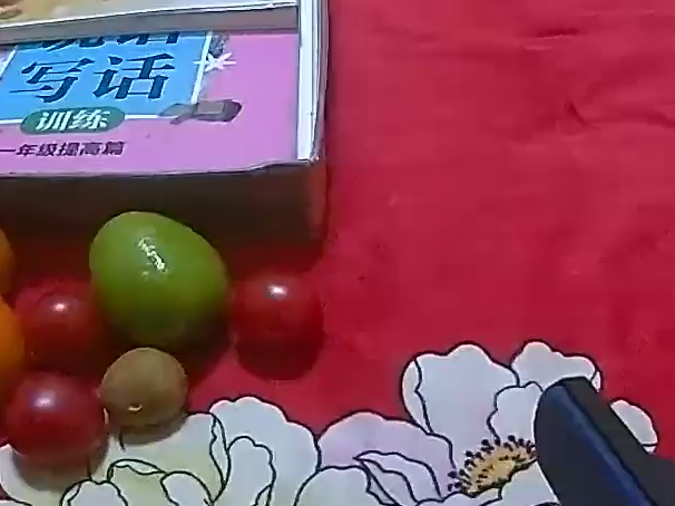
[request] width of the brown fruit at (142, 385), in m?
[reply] About 0.027 m.
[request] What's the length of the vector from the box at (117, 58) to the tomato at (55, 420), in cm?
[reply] About 21.3 cm.
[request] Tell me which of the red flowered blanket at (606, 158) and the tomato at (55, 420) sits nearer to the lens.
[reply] The tomato.
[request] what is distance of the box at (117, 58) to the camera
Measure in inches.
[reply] About 13.9 in.
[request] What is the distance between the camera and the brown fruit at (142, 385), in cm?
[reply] About 20.3 cm.
